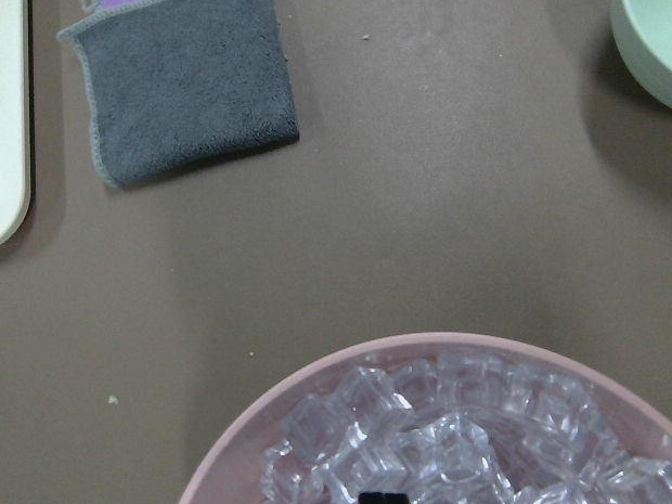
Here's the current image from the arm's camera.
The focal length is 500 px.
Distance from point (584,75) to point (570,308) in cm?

approx. 13.1 centimetres

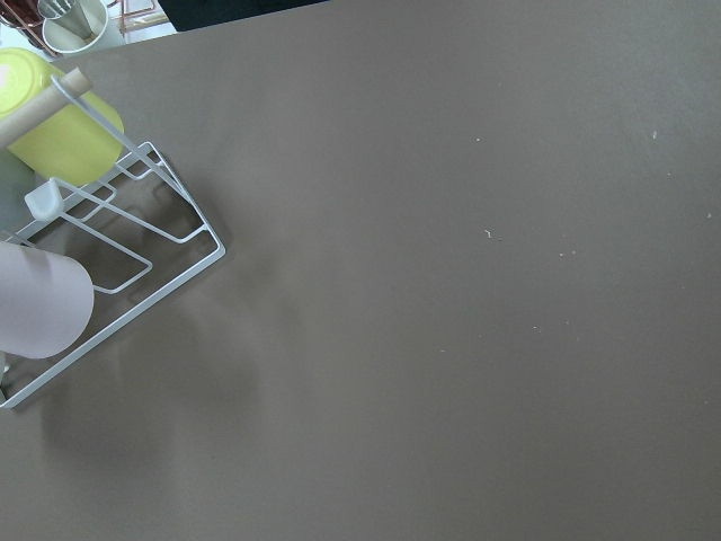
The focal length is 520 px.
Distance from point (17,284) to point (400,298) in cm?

approx. 26.6 centimetres

